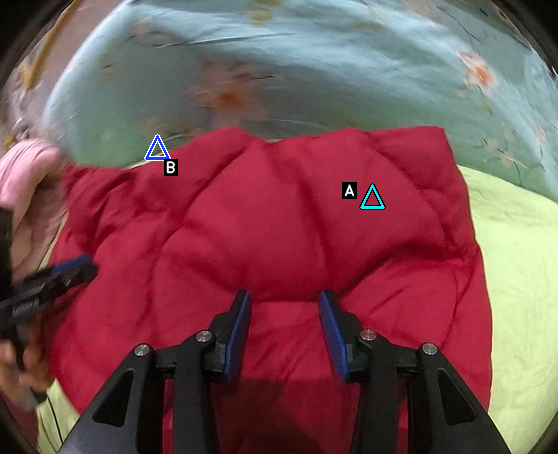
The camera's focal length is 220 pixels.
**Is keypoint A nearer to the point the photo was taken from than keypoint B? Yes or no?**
Yes.

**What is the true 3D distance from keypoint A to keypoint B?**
roughly 0.336 m

